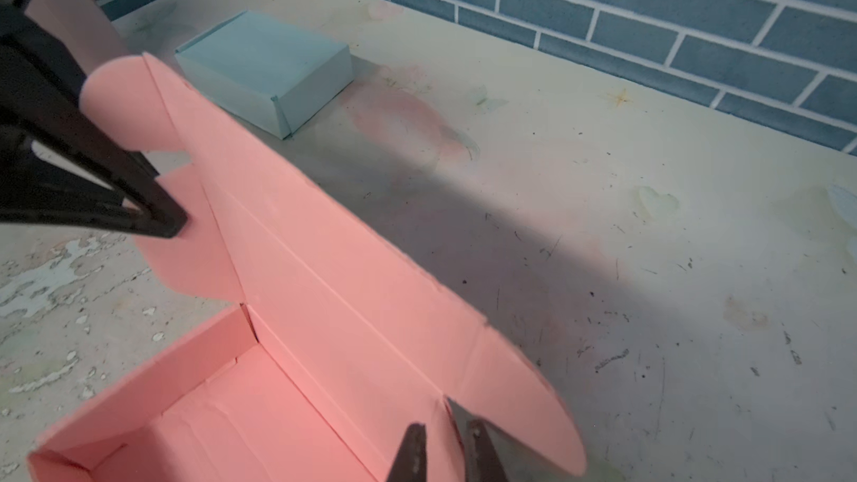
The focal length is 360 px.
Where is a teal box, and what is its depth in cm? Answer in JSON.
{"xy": [270, 70], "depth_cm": 35.7}
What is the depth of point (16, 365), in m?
0.247
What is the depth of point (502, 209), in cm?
31.2
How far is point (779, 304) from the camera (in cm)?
26.2
